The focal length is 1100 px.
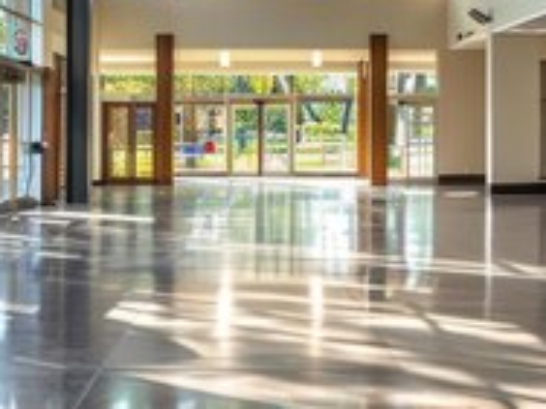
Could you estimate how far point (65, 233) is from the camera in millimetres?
14098

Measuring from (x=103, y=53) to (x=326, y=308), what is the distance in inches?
726

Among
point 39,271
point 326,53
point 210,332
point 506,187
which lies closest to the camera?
point 210,332

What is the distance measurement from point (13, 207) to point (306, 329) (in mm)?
11271

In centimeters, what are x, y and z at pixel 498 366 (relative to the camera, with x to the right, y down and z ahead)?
(126, 90, 638)

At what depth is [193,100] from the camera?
1156 inches

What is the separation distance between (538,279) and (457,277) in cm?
71

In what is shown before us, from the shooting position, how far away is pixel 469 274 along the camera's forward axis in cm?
1041

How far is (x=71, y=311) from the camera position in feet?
26.5

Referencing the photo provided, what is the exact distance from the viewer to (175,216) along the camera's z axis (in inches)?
660

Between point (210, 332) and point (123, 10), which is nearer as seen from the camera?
point (210, 332)

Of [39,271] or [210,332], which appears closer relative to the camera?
[210,332]

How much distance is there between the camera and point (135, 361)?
251 inches

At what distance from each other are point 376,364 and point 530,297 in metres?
3.01

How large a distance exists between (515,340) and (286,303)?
201cm

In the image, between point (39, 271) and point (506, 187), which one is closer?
point (39, 271)

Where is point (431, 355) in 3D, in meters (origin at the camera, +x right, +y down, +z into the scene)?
(0.93, 0.88, 6.67)

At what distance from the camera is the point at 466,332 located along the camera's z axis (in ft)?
24.5

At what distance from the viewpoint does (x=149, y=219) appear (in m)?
16.2

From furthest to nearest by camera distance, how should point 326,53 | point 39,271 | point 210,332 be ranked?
point 326,53
point 39,271
point 210,332

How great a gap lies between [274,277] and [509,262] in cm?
270

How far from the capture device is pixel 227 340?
7034 millimetres

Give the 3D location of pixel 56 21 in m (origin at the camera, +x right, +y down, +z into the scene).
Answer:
(-4.23, -3.58, 21.11)
